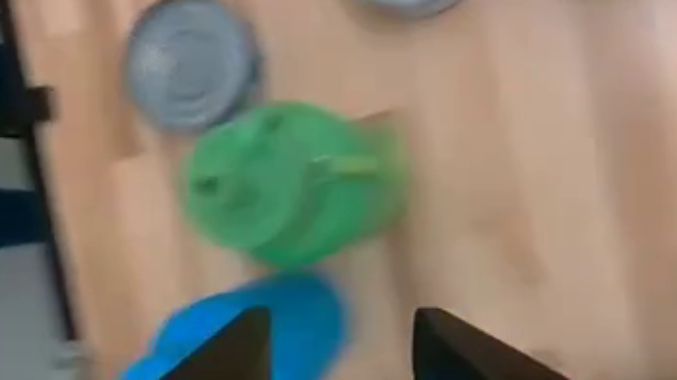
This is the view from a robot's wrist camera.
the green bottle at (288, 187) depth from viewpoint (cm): 26.8
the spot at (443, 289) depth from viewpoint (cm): 38.8
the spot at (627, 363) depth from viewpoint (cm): 36.3
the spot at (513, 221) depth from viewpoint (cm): 37.8
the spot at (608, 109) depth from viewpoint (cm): 36.6
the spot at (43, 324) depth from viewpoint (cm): 133.0
